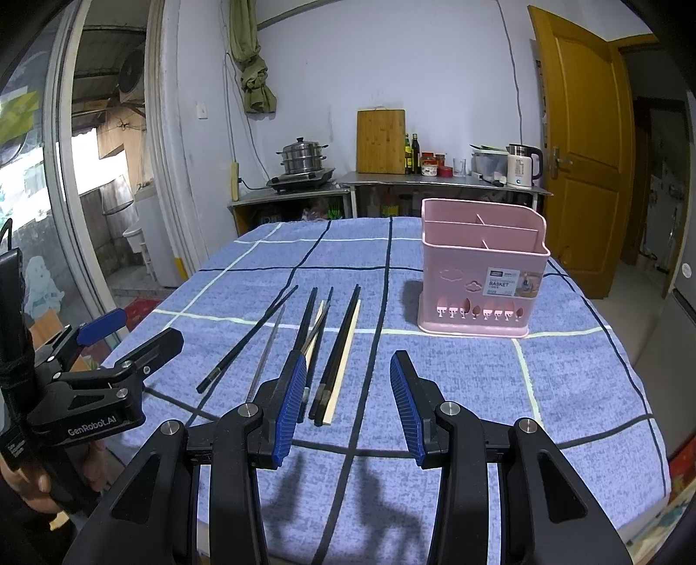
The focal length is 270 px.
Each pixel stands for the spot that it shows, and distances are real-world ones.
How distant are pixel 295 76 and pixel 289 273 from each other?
1.712 meters

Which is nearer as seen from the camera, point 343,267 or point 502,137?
point 343,267

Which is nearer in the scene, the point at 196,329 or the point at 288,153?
the point at 196,329

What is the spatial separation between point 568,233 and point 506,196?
472mm

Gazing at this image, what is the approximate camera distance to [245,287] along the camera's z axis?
17.33 inches

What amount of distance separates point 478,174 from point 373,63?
39.09 inches

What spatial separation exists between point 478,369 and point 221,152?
1601 mm

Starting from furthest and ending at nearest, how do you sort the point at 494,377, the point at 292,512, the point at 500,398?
the point at 494,377, the point at 500,398, the point at 292,512

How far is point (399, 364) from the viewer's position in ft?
0.344

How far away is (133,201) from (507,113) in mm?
3552

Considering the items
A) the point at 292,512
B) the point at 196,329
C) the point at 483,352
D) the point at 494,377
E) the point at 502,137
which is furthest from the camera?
the point at 502,137

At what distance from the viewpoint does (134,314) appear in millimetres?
1659

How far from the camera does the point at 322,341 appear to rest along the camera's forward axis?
0.310 meters

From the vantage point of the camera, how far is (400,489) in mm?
154

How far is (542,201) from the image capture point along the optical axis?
1.180 m

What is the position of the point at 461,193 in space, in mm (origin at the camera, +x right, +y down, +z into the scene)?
(727, -625, 1493)

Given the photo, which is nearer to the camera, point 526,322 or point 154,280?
point 526,322

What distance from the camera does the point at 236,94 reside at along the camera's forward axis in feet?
4.177

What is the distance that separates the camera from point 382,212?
1.631 metres

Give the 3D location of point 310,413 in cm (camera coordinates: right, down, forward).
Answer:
(-3.2, 11.0, 22.5)

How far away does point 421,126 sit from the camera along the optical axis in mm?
1411

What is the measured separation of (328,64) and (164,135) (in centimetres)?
113.3

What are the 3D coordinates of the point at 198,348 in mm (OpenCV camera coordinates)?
(-195, 74, 312)
